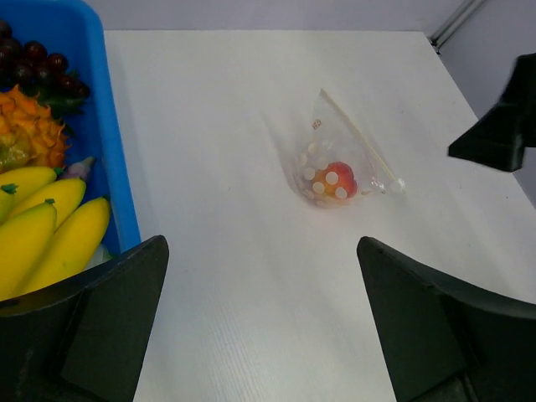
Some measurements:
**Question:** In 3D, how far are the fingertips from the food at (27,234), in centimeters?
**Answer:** Approximately 18.2 cm.

